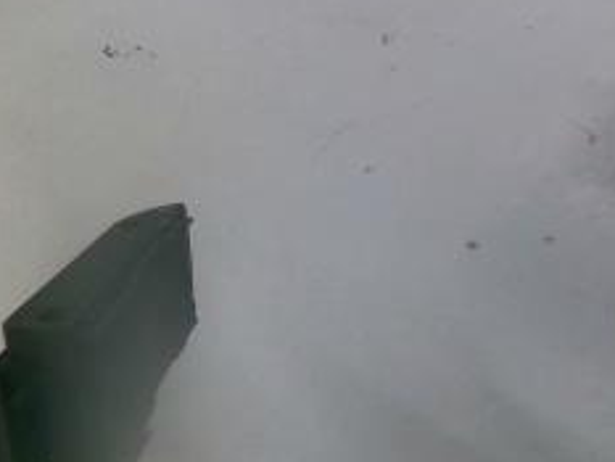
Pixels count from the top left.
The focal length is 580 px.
### Range to pixel <315, 452>? I need it in mm.
130 mm.

### How much farther from the camera is pixel <275, 120> than pixel <407, 426>? I need it in mm.
89 mm.

### What's the range from the camera to pixel <283, 450>? I need it in mm.
131 mm.

### Let me know the depth of pixel <175, 27>. I need it in mm.
283 mm.

### Is pixel <75, 54> at less than 500 mm from the camera?
Yep.

